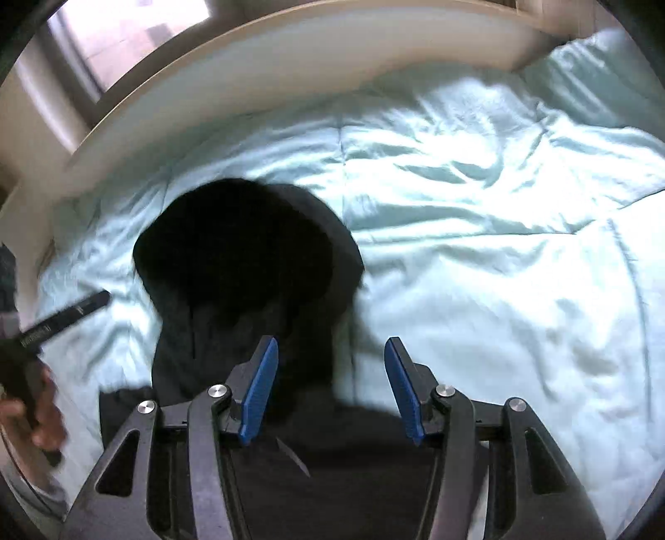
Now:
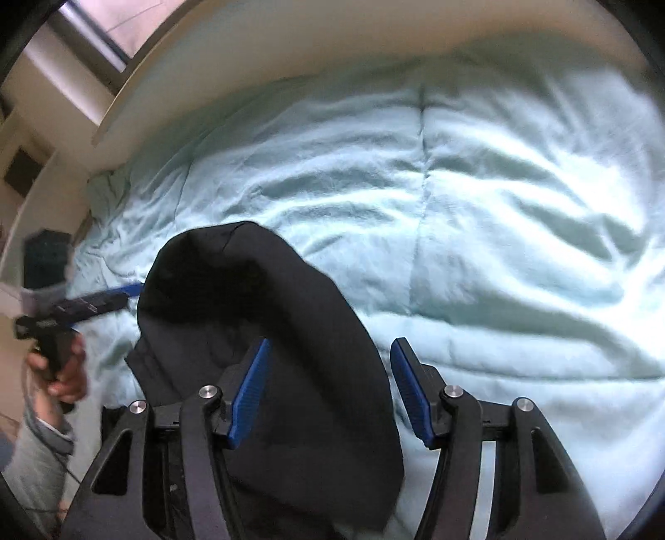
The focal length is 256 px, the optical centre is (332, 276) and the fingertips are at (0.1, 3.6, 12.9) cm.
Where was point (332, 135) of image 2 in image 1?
[284, 148]
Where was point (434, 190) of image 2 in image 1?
[350, 170]
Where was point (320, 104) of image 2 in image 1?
[273, 130]
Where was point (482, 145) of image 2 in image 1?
[374, 142]
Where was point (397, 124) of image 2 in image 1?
[324, 138]
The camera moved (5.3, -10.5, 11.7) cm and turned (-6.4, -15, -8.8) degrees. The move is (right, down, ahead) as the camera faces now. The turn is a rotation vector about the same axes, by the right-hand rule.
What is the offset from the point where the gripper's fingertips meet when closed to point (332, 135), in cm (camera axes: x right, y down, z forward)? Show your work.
In image 1: (284, 148)
Lens distortion: too large to triangulate
Depth by eye ≈ 23.0 cm
Right of the camera ≈ 0.0 cm
Down from the camera ≈ -14.2 cm
From the fingertips = (right, down, depth) - fingertips = (0.0, -14.2, 23.0) - (0.1, 3.6, 12.9) = (-0.1, -17.8, 10.1) cm
Between the fingers? no
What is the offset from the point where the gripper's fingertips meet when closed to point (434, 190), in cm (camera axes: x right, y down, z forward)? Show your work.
In image 1: (350, 170)
Lens distortion: too large to triangulate
Depth by eye ≈ 17.3 cm
Right of the camera ≈ 7.6 cm
Down from the camera ≈ -6.5 cm
From the fingertips = (right, down, depth) - fingertips = (7.6, -6.5, 17.3) - (0.1, 3.6, 12.9) = (7.5, -10.1, 4.4) cm
Between the fingers? no
